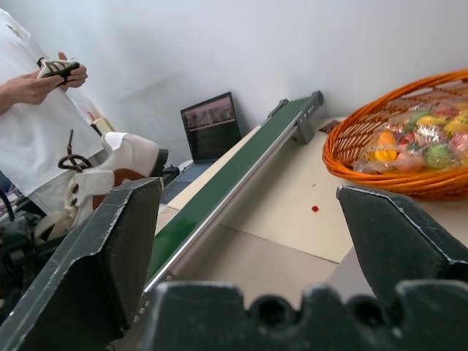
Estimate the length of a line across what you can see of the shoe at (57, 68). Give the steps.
Real size ≈ 9.7 cm
Edge pixels: (39, 68), (74, 69)
Size in the image = √((74 − 39)² + (69 − 68)²) = 35 px
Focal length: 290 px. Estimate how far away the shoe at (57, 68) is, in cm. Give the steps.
Distance = focal length × real size ÷ size in the image = 290 × 9.7 ÷ 35 = 80.4 cm
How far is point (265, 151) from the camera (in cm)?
55.6
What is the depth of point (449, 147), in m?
0.346
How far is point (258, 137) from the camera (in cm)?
63.6
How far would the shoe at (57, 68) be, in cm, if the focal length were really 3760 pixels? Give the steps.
Distance = focal length × real size ÷ size in the image = 3760 × 9.7 ÷ 35 = 1042.1 cm
